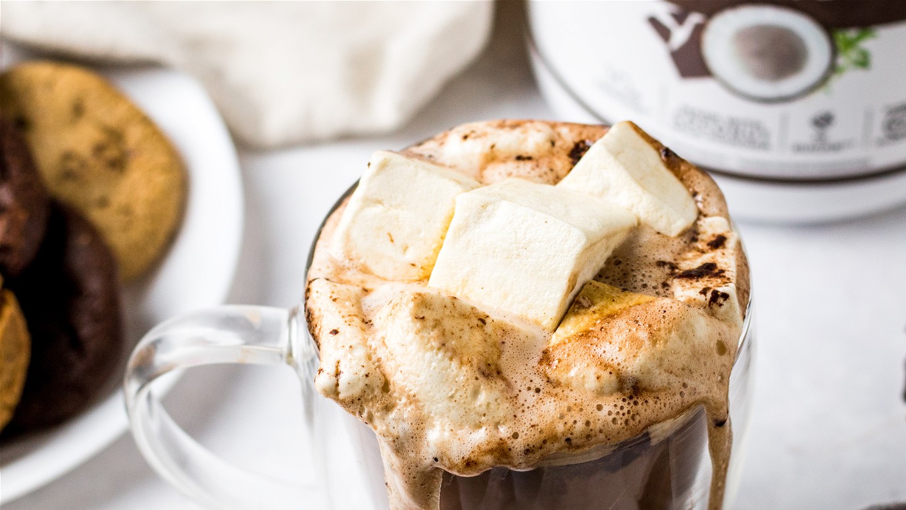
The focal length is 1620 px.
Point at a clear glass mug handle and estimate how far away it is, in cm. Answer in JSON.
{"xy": [187, 452], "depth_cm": 36.4}
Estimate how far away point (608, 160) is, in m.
0.308
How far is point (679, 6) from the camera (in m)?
0.408
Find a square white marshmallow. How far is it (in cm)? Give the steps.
Position in the image: (528, 247)
Endpoints: (435, 266), (635, 224)
Size in pixels = sqrt((635 - 435)^2 + (266 - 224)^2) = 204 px
True size: about 3.7 cm
Distance from the camera = focal length * true size / size in pixels = 1620 * 3.7 / 204 = 29.4 cm
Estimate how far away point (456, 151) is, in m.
0.327
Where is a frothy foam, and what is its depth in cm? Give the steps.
Position in the image: (515, 362)
Endpoints: (335, 399), (745, 280)
Size in pixels = sqrt((745 - 335)^2 + (399 - 280)^2) = 427 px
True size: about 7.5 cm
Distance from the camera = focal length * true size / size in pixels = 1620 * 7.5 / 427 = 28.5 cm
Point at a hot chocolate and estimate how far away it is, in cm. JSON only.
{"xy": [534, 346], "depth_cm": 28.9}
